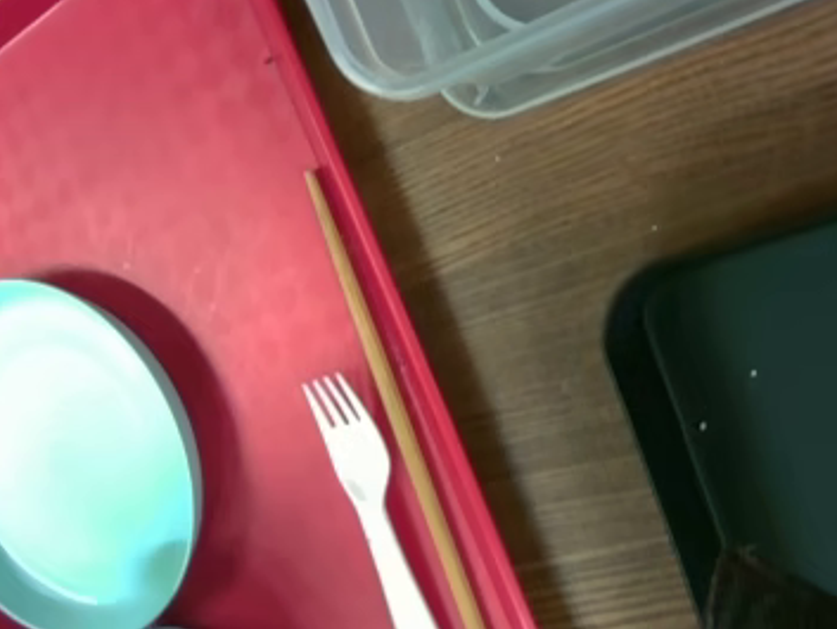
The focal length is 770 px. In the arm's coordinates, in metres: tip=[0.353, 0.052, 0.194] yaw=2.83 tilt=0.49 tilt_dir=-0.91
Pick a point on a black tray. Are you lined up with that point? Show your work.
Black tray: at (795, 338)
Going straight down, the gripper lands at: (565, 315)
Error right in the image ≈ 0.074 m
Error up in the image ≈ -0.001 m
Image right, in the arm's axes = (cos(yaw), sin(yaw)) = (cos(2.83), sin(2.83)) = (-0.952, 0.307)
Image up, in the arm's axes = (-sin(yaw), cos(yaw)) = (-0.307, -0.952)
Move = error right × image right + error up × image up = 0.074 × (-0.952, 0.307) + (-0.001) × (-0.307, -0.952) = (-0.070, 0.024) m
Target = tip + move = (0.353, 0.052) + (-0.070, 0.024) = (0.283, 0.076) m
Distance to move = √((-0.070)² + 0.024²) = 0.074 m
Lined up (within 0.02 m)? 0.074 ≥ 0.02, so no
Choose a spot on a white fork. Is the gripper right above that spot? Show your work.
White fork: at (352, 435)
Going straight down, the gripper lands at: (565, 315)
Error right in the image ≈ -0.080 m
Error up in the image ≈ -0.055 m
Image right, in the arm's axes = (cos(yaw), sin(yaw)) = (cos(2.83), sin(2.83)) = (-0.952, 0.307)
Image up, in the arm's axes = (-sin(yaw), cos(yaw)) = (-0.307, -0.952)
Move = error right × image right + error up × image up = -0.080 × (-0.952, 0.307) + (-0.055) × (-0.307, -0.952) = (0.093, 0.028) m
Target = tip + move = (0.353, 0.052) + (0.093, 0.028) = (0.446, 0.080) m
Distance to move = √(0.093² + 0.028²) = 0.097 m
Lined up (within 0.02 m)? 0.097 ≥ 0.02, so no
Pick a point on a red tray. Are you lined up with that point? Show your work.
Red tray: at (84, 155)
Going straight down, the gripper lands at: (565, 315)
Error right in the image ≈ -0.218 m
Error up in the image ≈ 0.058 m
Image right, in the arm's axes = (cos(yaw), sin(yaw)) = (cos(2.83), sin(2.83)) = (-0.952, 0.307)
Image up, in the arm's axes = (-sin(yaw), cos(yaw)) = (-0.307, -0.952)
Move = error right × image right + error up × image up = -0.218 × (-0.952, 0.307) + 0.058 × (-0.307, -0.952) = (0.190, -0.122) m
Target = tip + move = (0.353, 0.052) + (0.190, -0.122) = (0.543, -0.070) m
Distance to move = √(0.190² + (-0.122)²) = 0.226 m
Lined up (within 0.02 m)? 0.226 ≥ 0.02, so no
